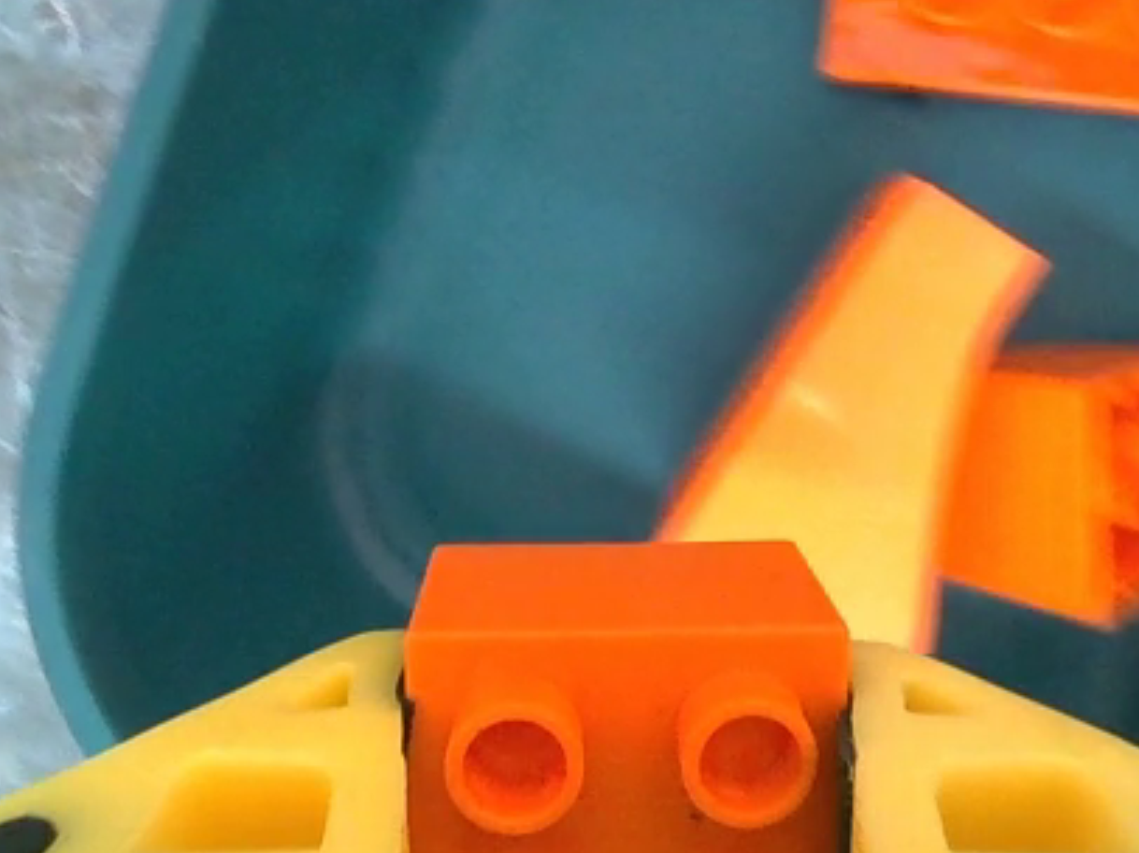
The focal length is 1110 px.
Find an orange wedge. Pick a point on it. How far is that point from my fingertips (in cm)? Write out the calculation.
Where the fingertips would meet: pixel (628, 705), depth ≈ 9.4 cm
Orange wedge: pixel (1098, 478), depth ≈ 14.2 cm
Ahead = object depth − fingertip depth = 14.2 − 9.4 = 4.8 cm
Right of the fingertips ≈ 6.1 cm
Down from the fingertips ≈ -1.1 cm
Distance = √(ahead² + right² + down²) = √(4.8² + 6.1² + (-1.1)²) = 7.8 cm
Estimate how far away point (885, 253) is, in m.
0.14
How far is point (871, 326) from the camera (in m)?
0.14
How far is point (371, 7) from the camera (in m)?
0.15
